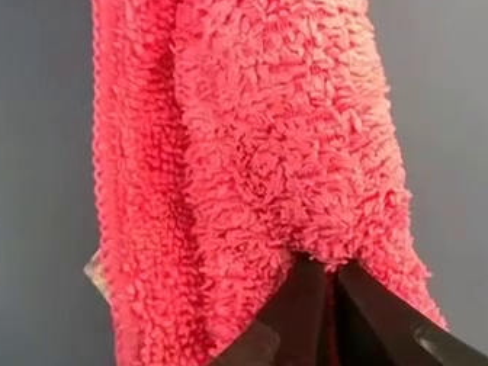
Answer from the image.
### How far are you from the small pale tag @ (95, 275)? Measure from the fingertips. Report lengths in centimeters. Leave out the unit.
5.6

